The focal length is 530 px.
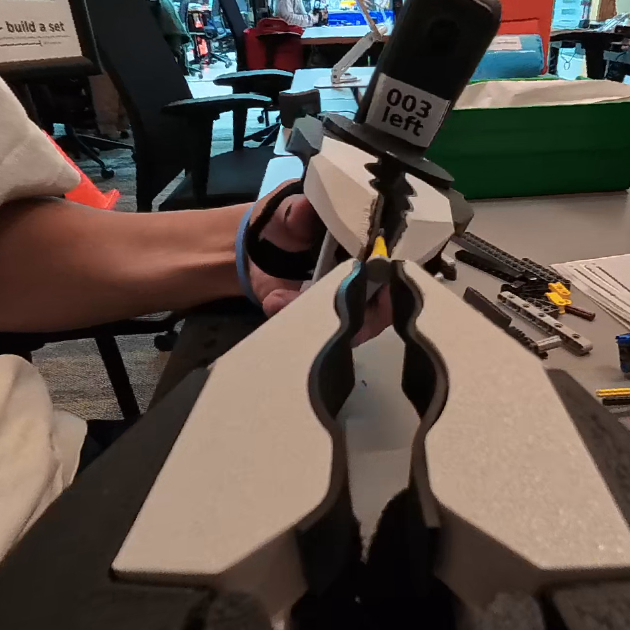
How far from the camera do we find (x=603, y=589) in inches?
2.27

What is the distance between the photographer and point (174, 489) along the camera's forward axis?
77 mm

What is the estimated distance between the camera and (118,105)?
11.527 feet

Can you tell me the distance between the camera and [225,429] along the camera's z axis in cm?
8.6

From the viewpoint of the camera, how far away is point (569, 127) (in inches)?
21.50

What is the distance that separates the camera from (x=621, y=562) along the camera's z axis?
60 millimetres

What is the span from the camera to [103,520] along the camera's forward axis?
0.07 metres

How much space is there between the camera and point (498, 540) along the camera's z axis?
0.06m

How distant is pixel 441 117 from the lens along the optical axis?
28.0 cm

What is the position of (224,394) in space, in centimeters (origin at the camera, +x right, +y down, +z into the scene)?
(-1.4, 1.3, 9.3)

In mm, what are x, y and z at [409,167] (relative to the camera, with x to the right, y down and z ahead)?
(47, -71, 251)

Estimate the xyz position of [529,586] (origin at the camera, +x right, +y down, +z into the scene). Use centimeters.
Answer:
(2.6, 3.2, 6.0)
